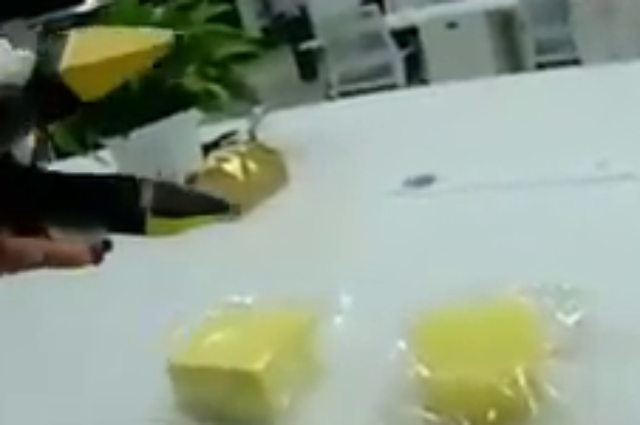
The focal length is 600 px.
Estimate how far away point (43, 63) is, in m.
0.221
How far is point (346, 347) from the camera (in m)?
0.426
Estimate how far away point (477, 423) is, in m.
0.310
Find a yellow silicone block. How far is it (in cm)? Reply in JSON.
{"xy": [247, 361], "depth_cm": 36.8}
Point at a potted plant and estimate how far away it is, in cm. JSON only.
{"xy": [145, 120], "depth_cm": 87.2}
